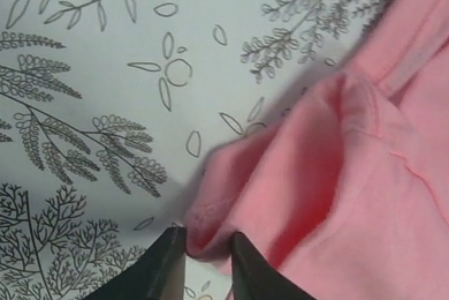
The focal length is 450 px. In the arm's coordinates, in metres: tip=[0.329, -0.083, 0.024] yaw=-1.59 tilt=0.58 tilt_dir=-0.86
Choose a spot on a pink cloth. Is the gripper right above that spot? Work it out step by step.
Pink cloth: pixel (425, 136)
Where the gripper would land: (198, 233)
Error right in the picture ≈ 0.097 m
Error up in the picture ≈ 0.020 m
Picture right, in the arm's axes = (cos(yaw), sin(yaw)) = (cos(-1.59), sin(-1.59)) = (-0.019, -1.000)
Picture up, in the arm's axes = (-sin(yaw), cos(yaw)) = (1.000, -0.019)
Move = error right × picture right + error up × picture up = 0.097 × (-0.019, -1.000) + 0.020 × (1.000, -0.019) = (0.018, -0.097) m
Goal = tip + move = (0.329, -0.083) + (0.018, -0.097) = (0.347, -0.180) m
Distance to move = √(0.018² + (-0.097)²) = 0.099 m
Lined up (within 0.02 m)? 0.099 ≥ 0.02, so no
